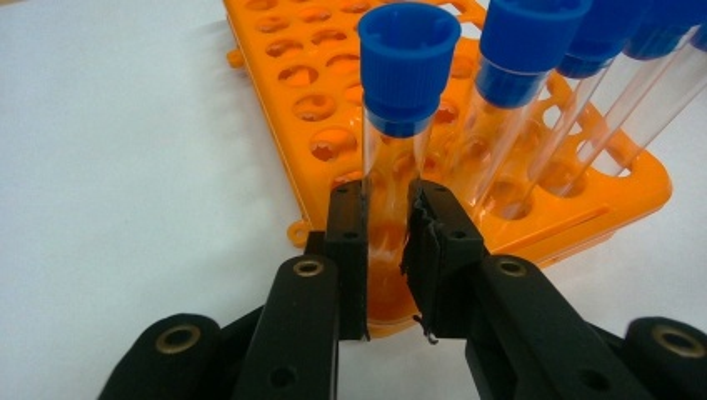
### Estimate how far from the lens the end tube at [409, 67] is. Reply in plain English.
The end tube at [409, 67] has a depth from the camera of 0.049 m.

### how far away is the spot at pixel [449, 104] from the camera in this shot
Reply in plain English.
The spot at pixel [449, 104] sits 0.149 m from the camera.

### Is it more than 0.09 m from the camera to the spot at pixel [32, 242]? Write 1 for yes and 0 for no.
1

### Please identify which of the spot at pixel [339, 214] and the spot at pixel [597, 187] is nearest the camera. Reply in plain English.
In this photo, of the spot at pixel [339, 214] and the spot at pixel [597, 187], the one closer to the camera is the spot at pixel [339, 214].

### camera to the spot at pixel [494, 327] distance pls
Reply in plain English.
From the viewpoint of this photo, the spot at pixel [494, 327] is 0.063 m away.

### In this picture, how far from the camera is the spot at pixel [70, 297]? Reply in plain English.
The depth at the spot at pixel [70, 297] is 0.157 m.

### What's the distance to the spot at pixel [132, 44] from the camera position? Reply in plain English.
The distance between the camera and the spot at pixel [132, 44] comes out to 0.262 m.

